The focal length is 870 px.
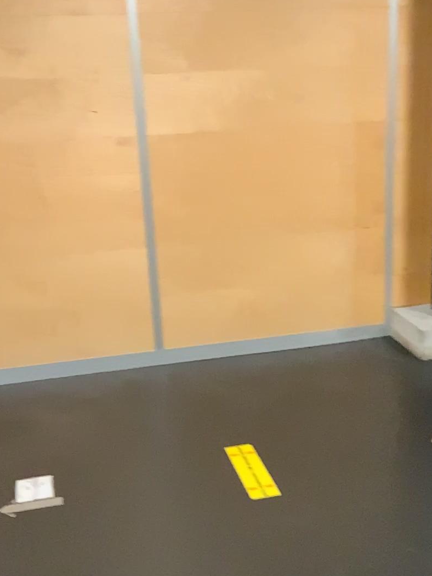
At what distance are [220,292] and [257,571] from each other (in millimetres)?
1810

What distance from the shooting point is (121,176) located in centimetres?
387

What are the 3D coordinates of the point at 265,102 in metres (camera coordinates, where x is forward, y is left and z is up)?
(3.90, -0.22, 0.82)

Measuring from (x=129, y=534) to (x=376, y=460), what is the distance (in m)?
0.94

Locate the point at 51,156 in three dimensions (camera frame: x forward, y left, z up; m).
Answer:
(3.78, 0.70, 0.56)

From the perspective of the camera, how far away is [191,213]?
13.0 feet

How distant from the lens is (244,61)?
3.84 meters

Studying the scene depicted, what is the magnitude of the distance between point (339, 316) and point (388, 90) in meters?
1.09

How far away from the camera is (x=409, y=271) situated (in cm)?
426

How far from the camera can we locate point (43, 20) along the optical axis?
3632 mm

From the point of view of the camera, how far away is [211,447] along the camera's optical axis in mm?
3250

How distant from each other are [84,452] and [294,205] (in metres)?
1.53

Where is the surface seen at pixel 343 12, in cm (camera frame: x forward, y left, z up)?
(386, -56, 121)

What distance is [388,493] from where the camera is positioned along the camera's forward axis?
113 inches

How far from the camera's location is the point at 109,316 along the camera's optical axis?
13.2 feet

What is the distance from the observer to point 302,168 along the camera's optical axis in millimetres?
4015
